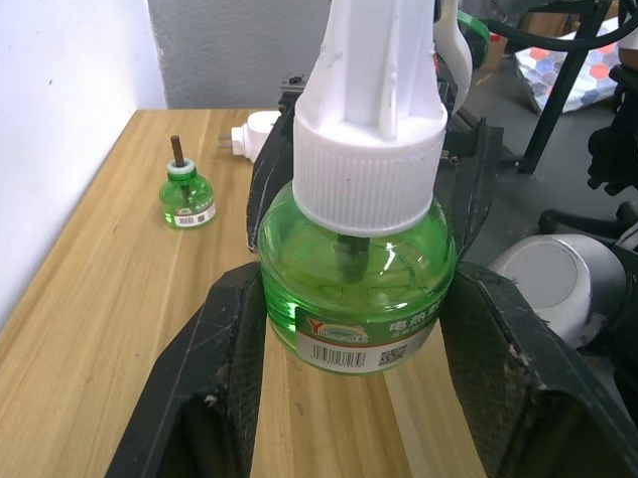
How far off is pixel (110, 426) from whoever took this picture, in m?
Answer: Close to 0.200 m.
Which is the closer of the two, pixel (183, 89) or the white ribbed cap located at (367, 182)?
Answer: The white ribbed cap located at (367, 182) sits closer.
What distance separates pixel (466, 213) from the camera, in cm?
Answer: About 12.3 cm from the camera.
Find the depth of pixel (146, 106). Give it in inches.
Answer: Its depth is about 22.1 in.
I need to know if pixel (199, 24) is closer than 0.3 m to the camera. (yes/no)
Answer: No
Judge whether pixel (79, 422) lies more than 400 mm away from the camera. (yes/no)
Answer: No
